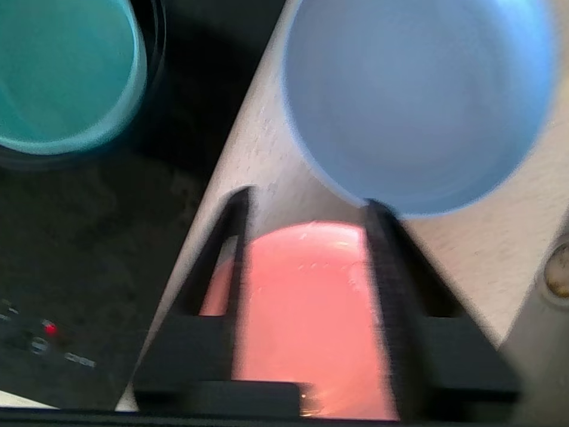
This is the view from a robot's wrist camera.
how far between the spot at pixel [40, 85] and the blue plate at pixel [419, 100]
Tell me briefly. It comes to 0.267 m.
